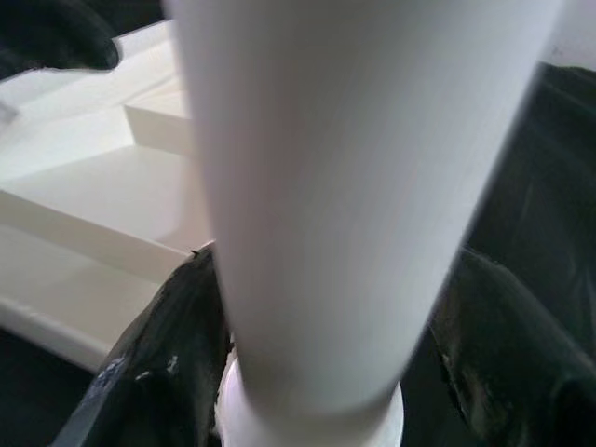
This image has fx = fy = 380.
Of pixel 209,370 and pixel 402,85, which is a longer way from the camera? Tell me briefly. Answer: That would be pixel 209,370.
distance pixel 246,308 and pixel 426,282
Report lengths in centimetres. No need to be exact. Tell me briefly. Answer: Around 3 cm, point to point.
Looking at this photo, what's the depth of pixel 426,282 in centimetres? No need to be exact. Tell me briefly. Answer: Around 6 cm.
